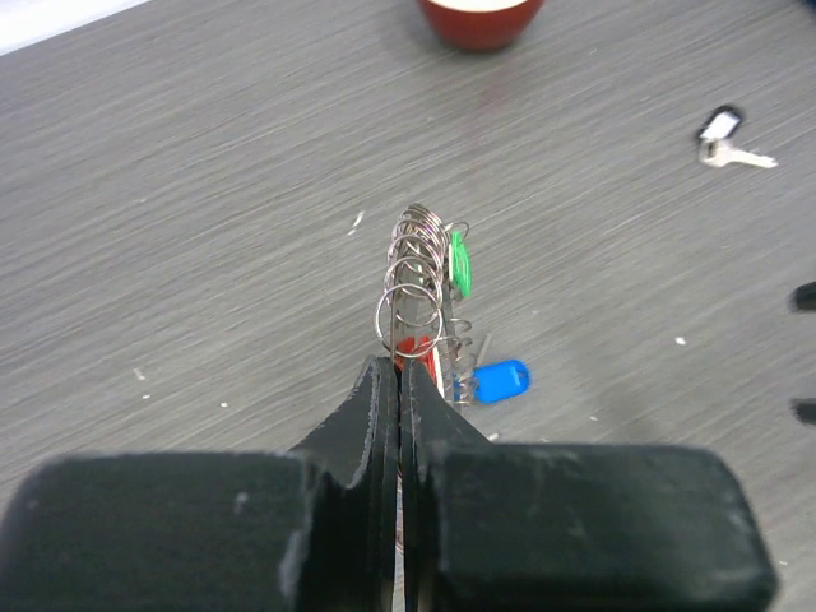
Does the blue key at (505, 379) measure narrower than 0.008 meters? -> nope
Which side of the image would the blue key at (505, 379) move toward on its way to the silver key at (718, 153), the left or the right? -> right
